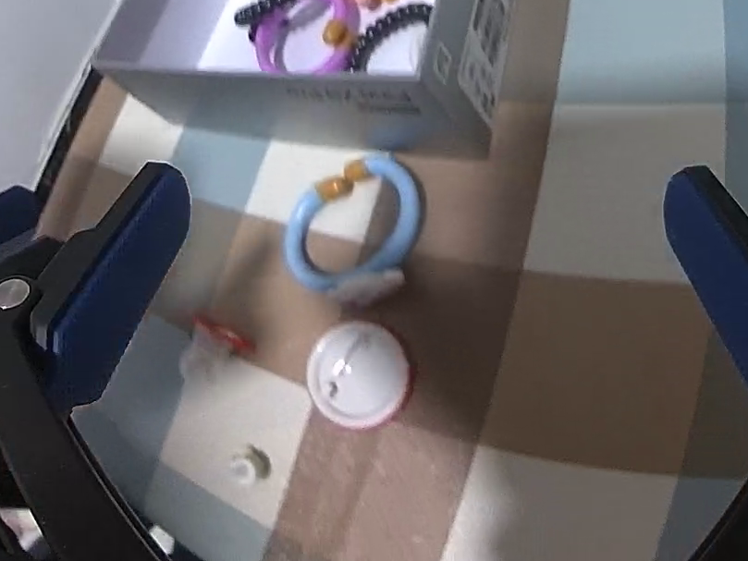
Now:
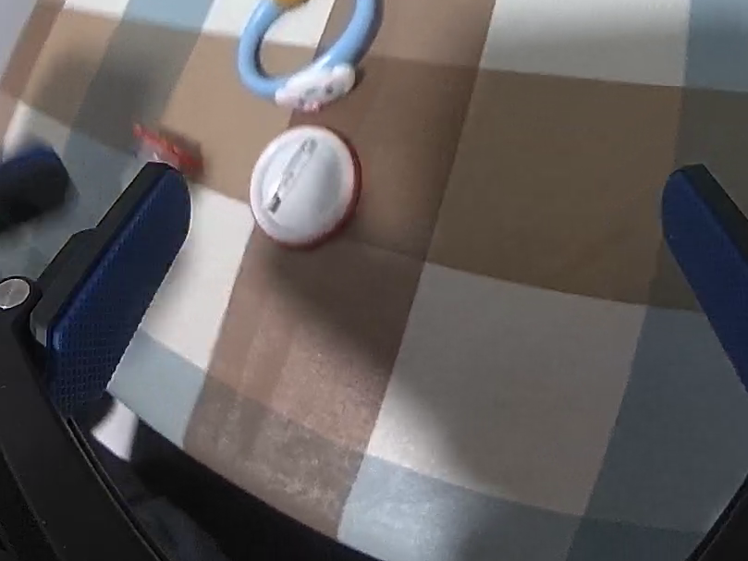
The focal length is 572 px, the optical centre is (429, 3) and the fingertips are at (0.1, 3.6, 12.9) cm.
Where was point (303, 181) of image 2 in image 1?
[359, 372]
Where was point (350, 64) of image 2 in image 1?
[399, 267]
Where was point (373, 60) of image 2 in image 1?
[419, 259]
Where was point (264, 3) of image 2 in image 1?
[308, 195]
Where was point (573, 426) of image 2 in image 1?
out of view
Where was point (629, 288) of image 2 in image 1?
[664, 462]
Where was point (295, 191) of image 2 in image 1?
[352, 381]
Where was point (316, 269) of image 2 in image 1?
[375, 447]
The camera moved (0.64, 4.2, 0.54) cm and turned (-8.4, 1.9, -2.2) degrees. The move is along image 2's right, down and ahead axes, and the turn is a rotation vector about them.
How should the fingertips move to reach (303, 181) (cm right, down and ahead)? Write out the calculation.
In image 1: (359, 372)
Lens distortion: too large to triangulate
Depth ≈ 17.4 cm
Right of the camera ≈ -4.0 cm
Down from the camera ≈ 5.7 cm
From the fingertips = (right, down, depth) - fingertips = (-4.0, 5.7, 17.4) - (0.1, 3.6, 12.9) = (-4.1, 2.1, 4.5) cm
Between the fingers? no
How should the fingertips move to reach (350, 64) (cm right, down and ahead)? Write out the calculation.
In image 1: (399, 267)
Lens distortion: too large to triangulate
Depth ≈ 18.7 cm
Right of the camera = (x - centre x) × depth / focal length = (350 - 429) × 18.7 / 572 = -2.6 cm
Down from the camera = (y - centre y) × depth / focal length = (64 - 3) × 18.7 / 572 = 2.0 cm
From the fingertips = (right, down, depth) - fingertips = (-2.6, 2.0, 18.7) - (0.1, 3.6, 12.9) = (-2.7, -1.6, 5.8) cm
Between the fingers? no
